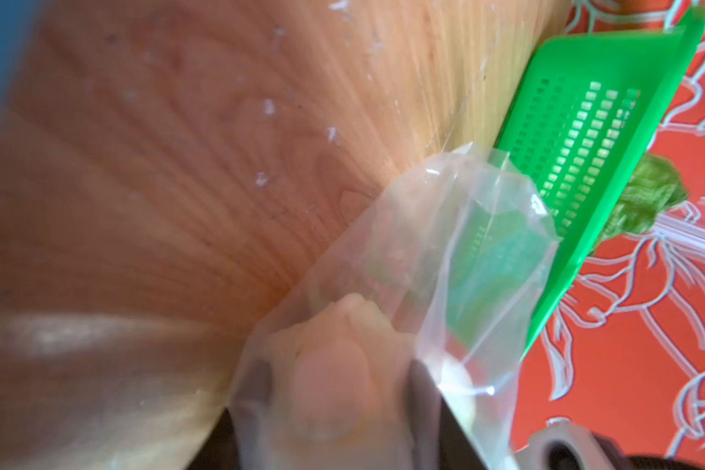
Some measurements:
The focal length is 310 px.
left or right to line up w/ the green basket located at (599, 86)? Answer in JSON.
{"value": "right"}

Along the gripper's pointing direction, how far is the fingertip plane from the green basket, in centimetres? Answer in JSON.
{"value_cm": 19.2}

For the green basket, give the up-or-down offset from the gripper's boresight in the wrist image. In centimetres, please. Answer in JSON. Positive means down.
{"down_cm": -5.5}

